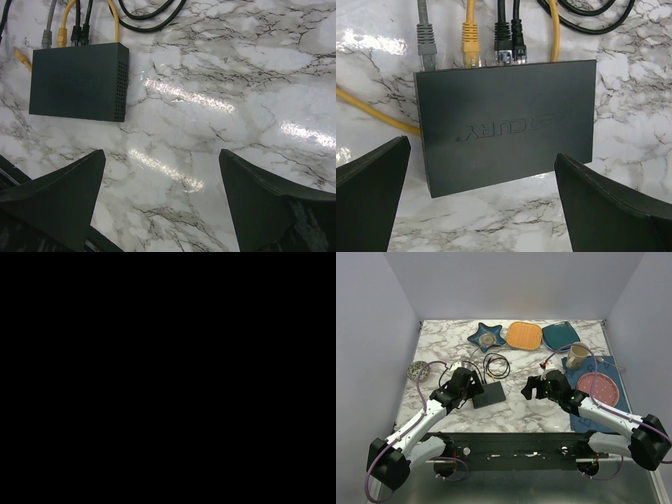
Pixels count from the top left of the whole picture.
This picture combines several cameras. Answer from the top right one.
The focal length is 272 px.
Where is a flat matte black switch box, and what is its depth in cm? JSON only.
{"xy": [505, 125], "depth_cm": 22.3}
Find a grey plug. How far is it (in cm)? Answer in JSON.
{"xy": [427, 40], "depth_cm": 19.7}
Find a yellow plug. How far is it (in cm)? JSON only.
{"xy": [469, 36], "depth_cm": 20.6}
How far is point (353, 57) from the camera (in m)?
0.206
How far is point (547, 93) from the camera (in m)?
0.231
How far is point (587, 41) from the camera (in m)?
0.273
